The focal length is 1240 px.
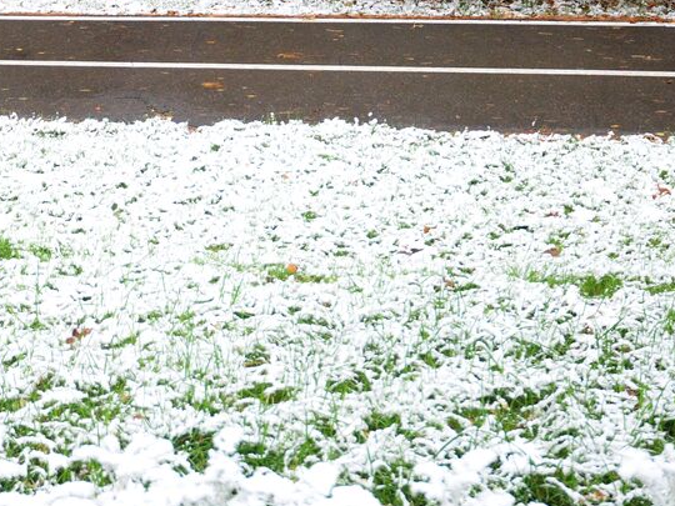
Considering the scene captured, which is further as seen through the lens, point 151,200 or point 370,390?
point 151,200

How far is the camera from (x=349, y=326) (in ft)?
14.1

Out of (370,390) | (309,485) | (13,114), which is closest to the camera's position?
(309,485)

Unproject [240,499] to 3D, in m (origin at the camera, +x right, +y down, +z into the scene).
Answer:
(-0.25, 0.62, 3.17)

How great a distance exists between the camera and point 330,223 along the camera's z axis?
5.47m

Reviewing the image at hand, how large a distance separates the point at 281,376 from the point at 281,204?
1.86 metres

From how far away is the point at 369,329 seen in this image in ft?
14.1

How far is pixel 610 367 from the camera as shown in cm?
415

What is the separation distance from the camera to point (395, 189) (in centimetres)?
600

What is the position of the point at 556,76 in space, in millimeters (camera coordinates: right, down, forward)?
(1582, -1300, 9387)

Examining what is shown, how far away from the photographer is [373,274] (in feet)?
15.9

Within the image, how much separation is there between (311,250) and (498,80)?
4.40m

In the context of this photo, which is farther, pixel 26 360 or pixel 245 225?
pixel 245 225

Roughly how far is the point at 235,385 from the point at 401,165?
2809 mm

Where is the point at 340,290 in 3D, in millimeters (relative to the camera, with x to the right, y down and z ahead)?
(5, 137, 4625)

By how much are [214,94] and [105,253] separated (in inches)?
142

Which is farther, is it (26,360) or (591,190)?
(591,190)

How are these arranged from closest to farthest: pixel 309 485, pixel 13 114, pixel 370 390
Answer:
1. pixel 309 485
2. pixel 370 390
3. pixel 13 114

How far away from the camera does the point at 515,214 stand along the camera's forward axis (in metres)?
5.74

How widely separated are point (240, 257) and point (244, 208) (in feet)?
2.15

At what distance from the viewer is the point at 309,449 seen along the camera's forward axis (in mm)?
3535

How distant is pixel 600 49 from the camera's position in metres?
10.6

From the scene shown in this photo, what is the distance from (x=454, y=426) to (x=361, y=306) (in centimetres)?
83
